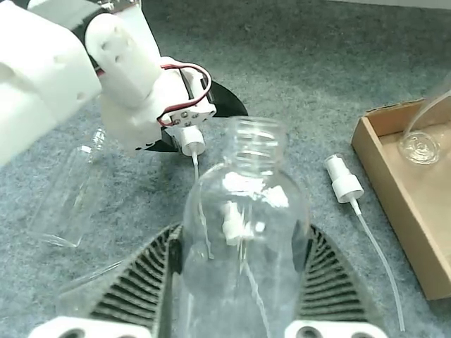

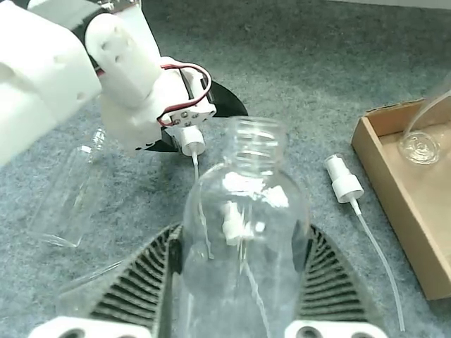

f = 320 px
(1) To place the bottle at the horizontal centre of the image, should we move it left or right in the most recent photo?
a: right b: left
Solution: a: right
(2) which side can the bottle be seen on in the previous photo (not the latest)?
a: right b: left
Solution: b: left
